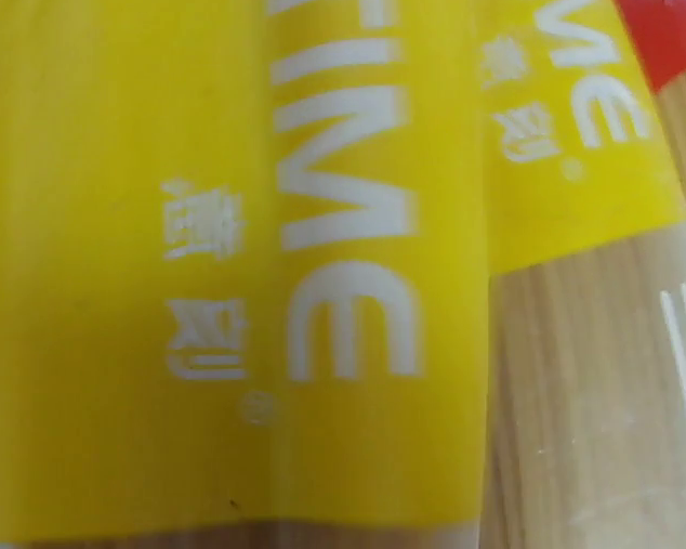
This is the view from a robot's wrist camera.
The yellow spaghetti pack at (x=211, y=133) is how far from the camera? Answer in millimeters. 75 millimeters
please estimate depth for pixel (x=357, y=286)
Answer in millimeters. 70 millimeters
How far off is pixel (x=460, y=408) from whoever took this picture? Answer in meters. 0.07 meters
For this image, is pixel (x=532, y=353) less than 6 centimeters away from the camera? no
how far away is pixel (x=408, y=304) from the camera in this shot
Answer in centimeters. 7 centimeters
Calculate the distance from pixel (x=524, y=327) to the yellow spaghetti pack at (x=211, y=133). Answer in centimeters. 6 centimeters
